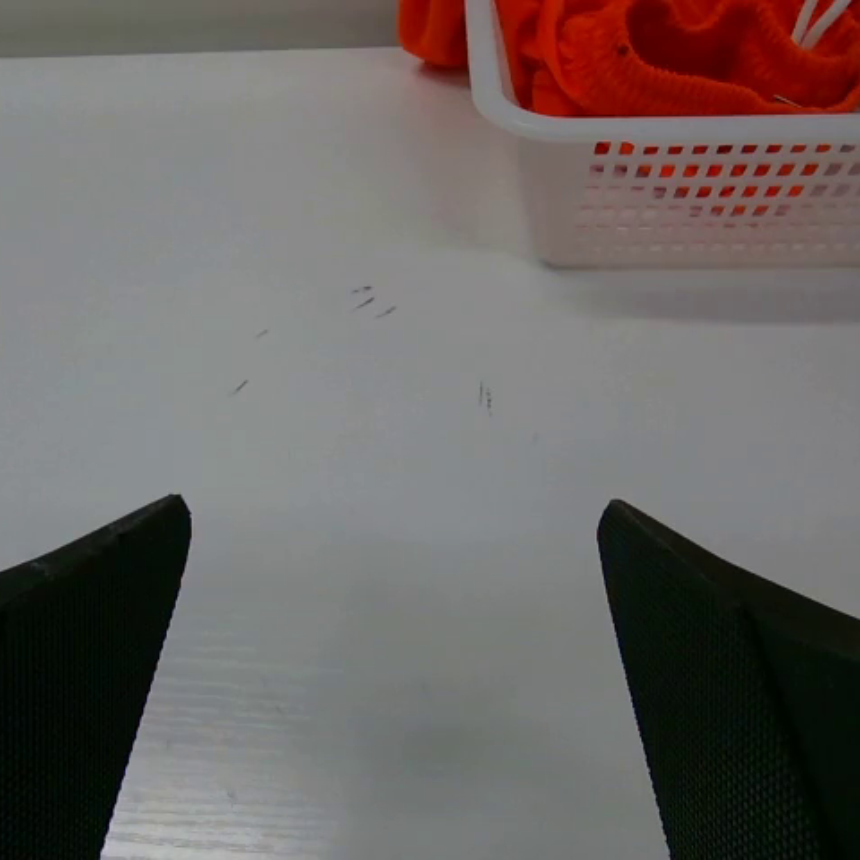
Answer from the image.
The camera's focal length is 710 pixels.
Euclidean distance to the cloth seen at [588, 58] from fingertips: 0.321 m
